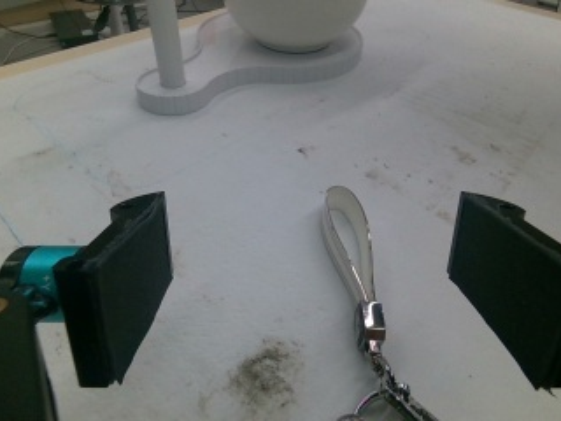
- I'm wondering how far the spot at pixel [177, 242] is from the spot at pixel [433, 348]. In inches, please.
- Best guess: 5.3 inches.
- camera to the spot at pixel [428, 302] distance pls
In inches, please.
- About 7.3 inches.
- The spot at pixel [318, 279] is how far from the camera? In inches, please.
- The depth is 7.6 inches.
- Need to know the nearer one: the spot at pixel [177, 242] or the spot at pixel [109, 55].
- the spot at pixel [177, 242]
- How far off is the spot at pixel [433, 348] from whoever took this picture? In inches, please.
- Its depth is about 6.7 inches.
